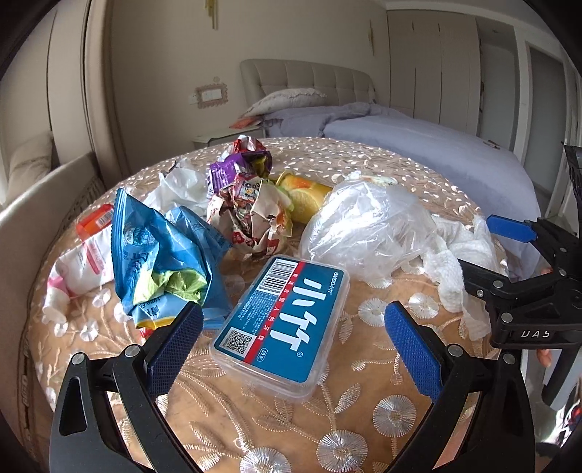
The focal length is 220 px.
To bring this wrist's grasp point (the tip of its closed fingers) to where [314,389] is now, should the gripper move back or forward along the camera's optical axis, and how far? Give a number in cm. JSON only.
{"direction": "back", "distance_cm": 2.9}

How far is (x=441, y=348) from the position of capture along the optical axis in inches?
2.59

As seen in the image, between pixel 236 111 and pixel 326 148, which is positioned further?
pixel 236 111

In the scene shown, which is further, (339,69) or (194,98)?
(339,69)

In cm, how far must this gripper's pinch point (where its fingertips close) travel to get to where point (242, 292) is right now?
4.8

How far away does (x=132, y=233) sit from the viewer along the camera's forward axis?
104 mm

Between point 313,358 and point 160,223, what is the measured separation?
0.108m

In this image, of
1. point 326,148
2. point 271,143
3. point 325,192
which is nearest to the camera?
point 325,192

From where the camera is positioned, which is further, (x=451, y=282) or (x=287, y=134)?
(x=287, y=134)

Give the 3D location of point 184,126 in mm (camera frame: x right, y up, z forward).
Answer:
(-842, 918, 1444)

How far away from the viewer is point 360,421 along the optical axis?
82mm

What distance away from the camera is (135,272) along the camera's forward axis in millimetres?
113

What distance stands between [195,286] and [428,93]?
12.246ft

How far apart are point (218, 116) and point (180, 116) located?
0.328 meters

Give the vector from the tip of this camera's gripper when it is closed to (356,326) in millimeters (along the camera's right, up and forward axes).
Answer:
(41, -18, 2)

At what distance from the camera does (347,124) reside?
111.9 centimetres

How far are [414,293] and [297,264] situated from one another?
0.302ft

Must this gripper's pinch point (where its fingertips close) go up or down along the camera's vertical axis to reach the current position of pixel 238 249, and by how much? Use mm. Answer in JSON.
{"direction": "up", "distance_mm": 31}

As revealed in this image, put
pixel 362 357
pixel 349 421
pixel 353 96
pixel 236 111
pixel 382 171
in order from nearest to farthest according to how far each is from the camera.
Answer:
pixel 349 421 → pixel 362 357 → pixel 382 171 → pixel 236 111 → pixel 353 96

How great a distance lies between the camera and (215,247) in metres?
0.139

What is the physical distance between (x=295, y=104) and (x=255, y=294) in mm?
1713

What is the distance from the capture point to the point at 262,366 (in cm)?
8.6

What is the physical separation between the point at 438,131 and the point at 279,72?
56.52 inches

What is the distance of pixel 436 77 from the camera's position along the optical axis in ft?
6.637

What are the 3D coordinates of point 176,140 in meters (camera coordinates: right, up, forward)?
(-0.903, 0.805, 1.452)

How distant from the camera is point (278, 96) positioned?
138.5 centimetres

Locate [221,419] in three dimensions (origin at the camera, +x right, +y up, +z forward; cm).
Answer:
(-3.7, -9.2, 8.6)
